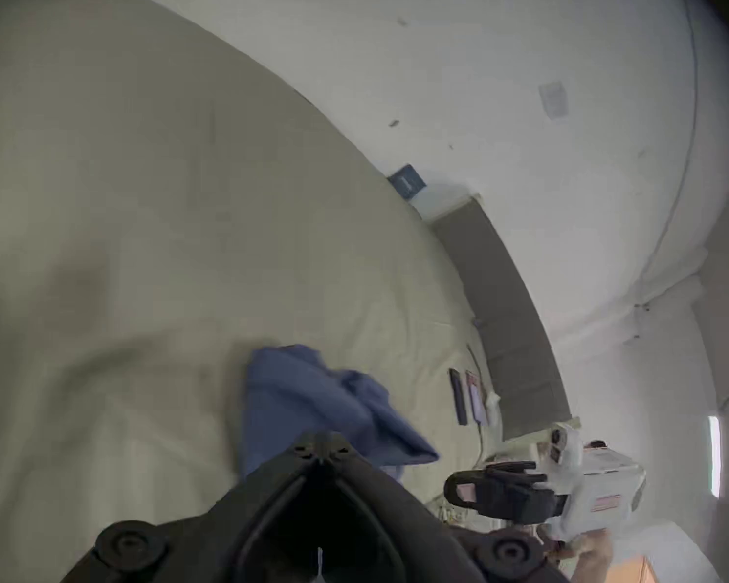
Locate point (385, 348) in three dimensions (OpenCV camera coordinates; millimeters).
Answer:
(35, 92, 441)

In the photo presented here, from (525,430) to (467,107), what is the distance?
52.51 inches

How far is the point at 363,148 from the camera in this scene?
1133mm

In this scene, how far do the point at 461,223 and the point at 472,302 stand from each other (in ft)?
1.459

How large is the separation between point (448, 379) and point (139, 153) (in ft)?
2.407

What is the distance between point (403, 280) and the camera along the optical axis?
65.8cm

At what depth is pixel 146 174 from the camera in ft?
0.634

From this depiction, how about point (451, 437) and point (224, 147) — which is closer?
point (224, 147)

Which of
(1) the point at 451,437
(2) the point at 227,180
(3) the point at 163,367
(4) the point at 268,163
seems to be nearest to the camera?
(3) the point at 163,367

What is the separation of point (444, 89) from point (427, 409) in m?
1.171

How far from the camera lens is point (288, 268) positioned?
1.046 ft

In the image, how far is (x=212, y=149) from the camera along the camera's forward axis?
29.0cm

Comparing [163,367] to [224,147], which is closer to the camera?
[163,367]

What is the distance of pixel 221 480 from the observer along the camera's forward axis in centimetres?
14.4

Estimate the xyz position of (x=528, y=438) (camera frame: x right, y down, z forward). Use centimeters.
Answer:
(64.9, 53.3, 85.2)

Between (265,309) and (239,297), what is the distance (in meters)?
0.030

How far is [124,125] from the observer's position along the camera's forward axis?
0.599 ft

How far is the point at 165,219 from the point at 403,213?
36.01 inches

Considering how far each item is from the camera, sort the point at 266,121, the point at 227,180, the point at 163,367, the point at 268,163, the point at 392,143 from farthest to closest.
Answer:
1. the point at 392,143
2. the point at 266,121
3. the point at 268,163
4. the point at 227,180
5. the point at 163,367

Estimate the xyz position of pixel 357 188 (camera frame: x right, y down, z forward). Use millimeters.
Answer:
(-13, -272, 706)

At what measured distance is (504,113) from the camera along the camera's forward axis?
1044 mm

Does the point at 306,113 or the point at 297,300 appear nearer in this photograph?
the point at 297,300

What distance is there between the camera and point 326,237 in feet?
1.420
